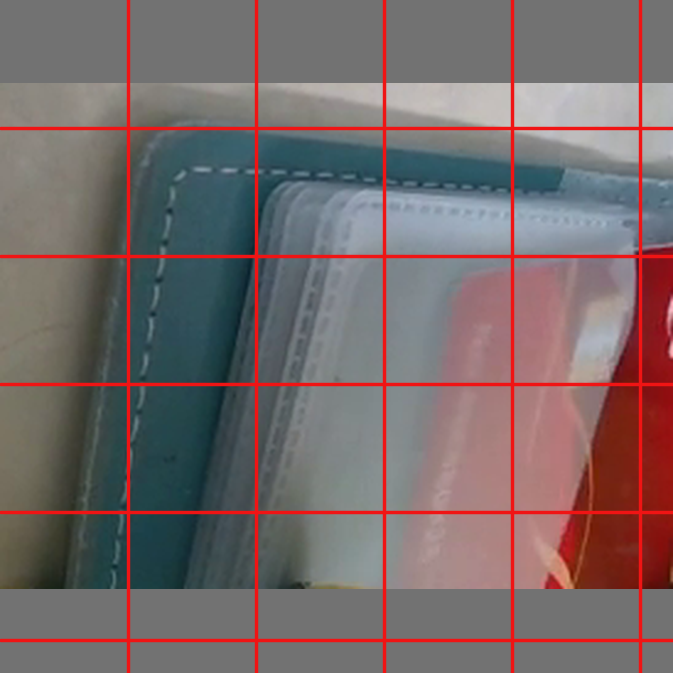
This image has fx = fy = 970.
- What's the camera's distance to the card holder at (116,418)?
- 8.4 centimeters
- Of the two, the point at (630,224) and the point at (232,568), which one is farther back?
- the point at (630,224)
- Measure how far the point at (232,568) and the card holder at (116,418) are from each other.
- 2.0 centimeters
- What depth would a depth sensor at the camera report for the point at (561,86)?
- 11.4 centimeters
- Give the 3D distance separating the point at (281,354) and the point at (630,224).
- 5.3 centimeters
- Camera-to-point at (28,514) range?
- 8.4 centimeters
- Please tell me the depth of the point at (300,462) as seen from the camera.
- 9.3 centimeters
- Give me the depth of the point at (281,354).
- 8.9 centimeters
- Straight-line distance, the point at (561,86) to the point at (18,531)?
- 7.7 centimeters
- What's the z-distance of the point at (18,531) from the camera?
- 8.4 centimeters
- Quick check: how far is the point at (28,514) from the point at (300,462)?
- 2.6 centimeters
